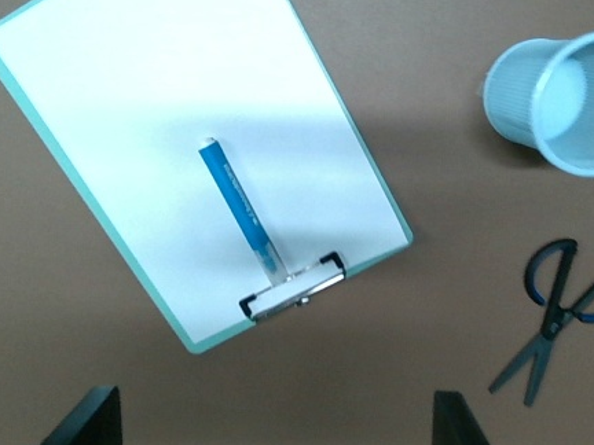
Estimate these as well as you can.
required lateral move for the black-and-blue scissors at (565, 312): right
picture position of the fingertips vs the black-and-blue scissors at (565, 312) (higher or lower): lower
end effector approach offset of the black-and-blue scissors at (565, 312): 30 centimeters
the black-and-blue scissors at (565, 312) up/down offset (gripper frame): down: 6 centimeters
